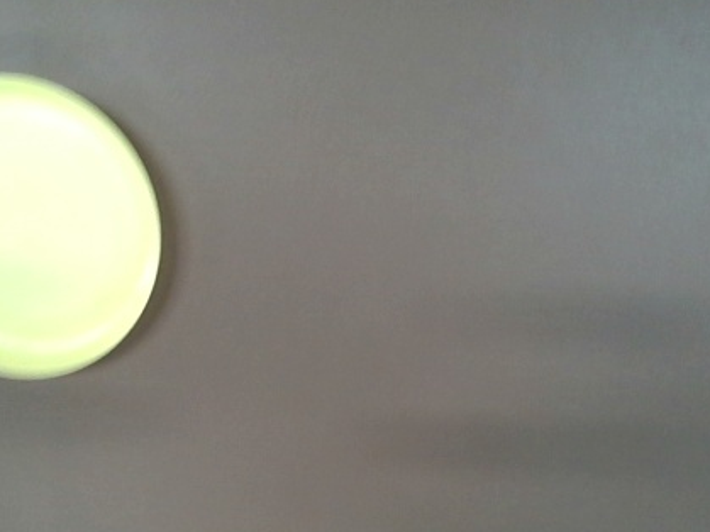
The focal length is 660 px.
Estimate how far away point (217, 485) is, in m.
0.47
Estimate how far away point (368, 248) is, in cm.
42.0
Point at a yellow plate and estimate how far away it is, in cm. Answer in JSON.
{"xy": [16, 219], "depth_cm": 42.1}
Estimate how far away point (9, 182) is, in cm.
41.3
